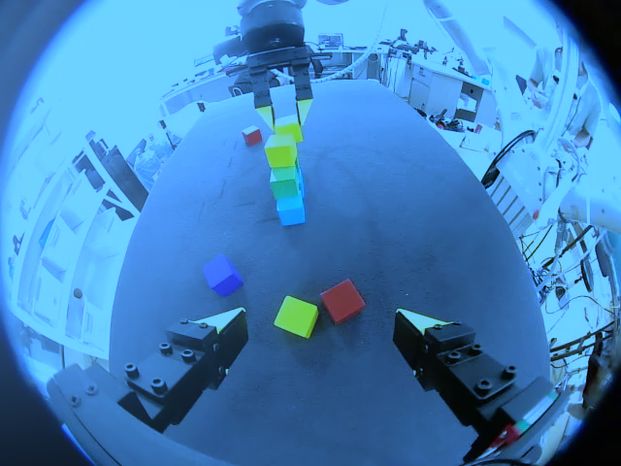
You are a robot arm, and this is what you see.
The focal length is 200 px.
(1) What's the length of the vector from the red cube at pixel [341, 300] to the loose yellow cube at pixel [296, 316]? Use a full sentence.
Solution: Measured point to point, the red cube at pixel [341, 300] and the loose yellow cube at pixel [296, 316] are 4.3 cm apart.
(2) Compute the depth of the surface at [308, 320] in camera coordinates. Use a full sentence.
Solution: The range from the camera to the surface at [308, 320] is 16.9 cm.
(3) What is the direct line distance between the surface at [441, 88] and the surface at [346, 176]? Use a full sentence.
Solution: The distance from the surface at [441, 88] to the surface at [346, 176] is 196.2 cm.
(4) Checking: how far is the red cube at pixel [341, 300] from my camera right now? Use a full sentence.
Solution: In this image, the depth of the red cube at pixel [341, 300] is roughly 17.8 cm.
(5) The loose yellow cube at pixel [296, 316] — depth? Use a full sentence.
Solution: In camera coordinates, the loose yellow cube at pixel [296, 316] has a depth of 17.2 cm.
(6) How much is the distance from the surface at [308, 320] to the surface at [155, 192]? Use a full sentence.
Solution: Between the surface at [308, 320] and the surface at [155, 192], the distance is 42.4 cm.
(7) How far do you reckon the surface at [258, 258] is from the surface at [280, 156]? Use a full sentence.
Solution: A string stretched from the surface at [258, 258] to the surface at [280, 156] would measure 12.2 cm.
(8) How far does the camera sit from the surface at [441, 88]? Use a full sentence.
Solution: The surface at [441, 88] appears at a camera distance of 128.1 cm.
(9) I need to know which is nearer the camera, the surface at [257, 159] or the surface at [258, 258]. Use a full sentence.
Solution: Of the surface at [258, 258] and the surface at [257, 159], the one nearer the lens is the surface at [258, 258].
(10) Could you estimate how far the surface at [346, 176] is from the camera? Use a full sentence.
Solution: Relative to the camera, the surface at [346, 176] sits at a depth of 30.4 cm.
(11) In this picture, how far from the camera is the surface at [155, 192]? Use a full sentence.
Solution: The depth of the surface at [155, 192] is 33.5 cm.
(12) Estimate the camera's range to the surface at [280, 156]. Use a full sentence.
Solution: From where the picture was taken, the surface at [280, 156] is about 21.7 cm away.
